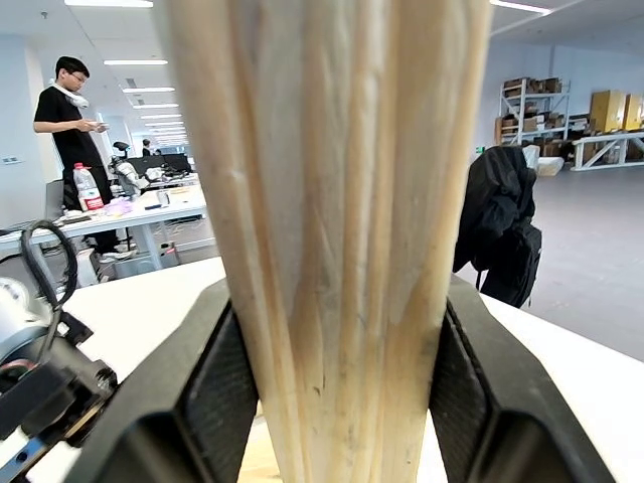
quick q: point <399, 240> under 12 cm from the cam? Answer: Yes
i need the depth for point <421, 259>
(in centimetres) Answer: 6.2 cm
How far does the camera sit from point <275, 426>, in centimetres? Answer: 8.4 cm
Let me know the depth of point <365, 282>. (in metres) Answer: 0.062 m
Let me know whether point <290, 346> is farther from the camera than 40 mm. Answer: Yes
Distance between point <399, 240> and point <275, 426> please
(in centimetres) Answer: 6.2 cm
